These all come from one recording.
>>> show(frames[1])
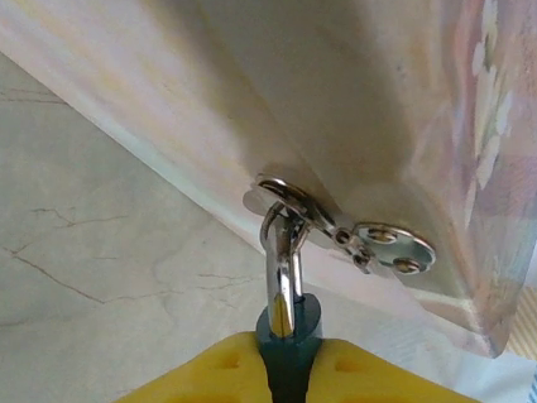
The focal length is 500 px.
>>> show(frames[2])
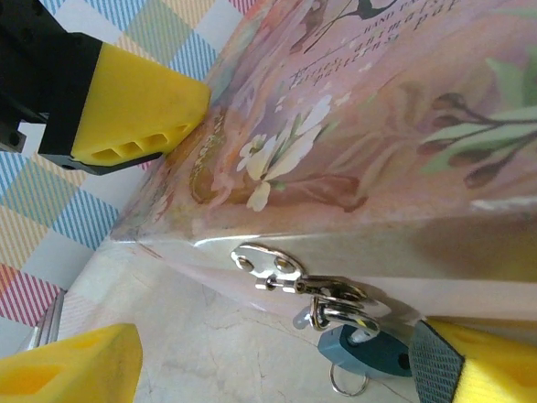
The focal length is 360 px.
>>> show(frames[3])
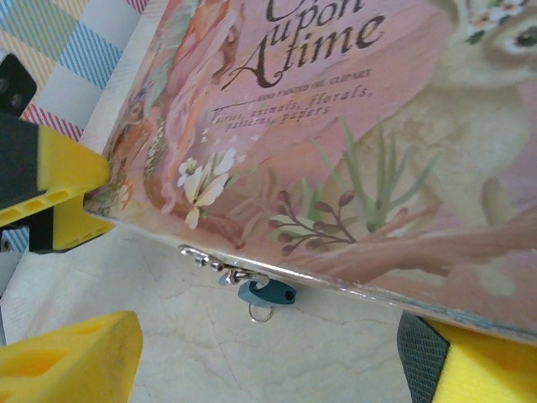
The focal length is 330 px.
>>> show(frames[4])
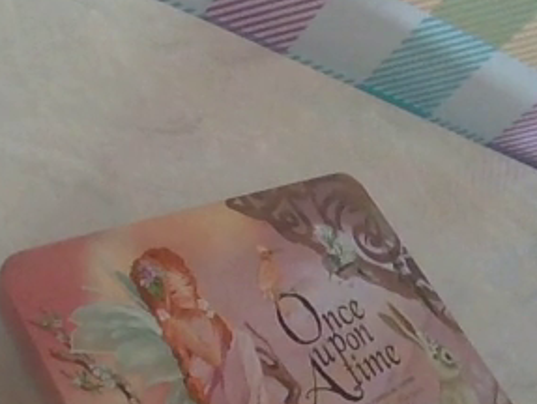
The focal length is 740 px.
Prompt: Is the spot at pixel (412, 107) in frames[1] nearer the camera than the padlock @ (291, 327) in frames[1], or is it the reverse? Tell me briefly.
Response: the spot at pixel (412, 107) in frames[1]

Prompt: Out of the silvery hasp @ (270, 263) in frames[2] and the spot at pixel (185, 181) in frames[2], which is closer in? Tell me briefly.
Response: The silvery hasp @ (270, 263) in frames[2] is closer.

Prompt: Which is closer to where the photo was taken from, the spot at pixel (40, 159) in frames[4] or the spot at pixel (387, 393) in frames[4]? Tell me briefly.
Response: Should be the spot at pixel (387, 393) in frames[4].

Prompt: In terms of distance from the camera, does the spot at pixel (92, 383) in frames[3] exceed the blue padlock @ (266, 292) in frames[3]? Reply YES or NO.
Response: NO

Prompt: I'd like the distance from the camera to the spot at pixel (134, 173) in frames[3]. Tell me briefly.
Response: Looks like 0.168 m.

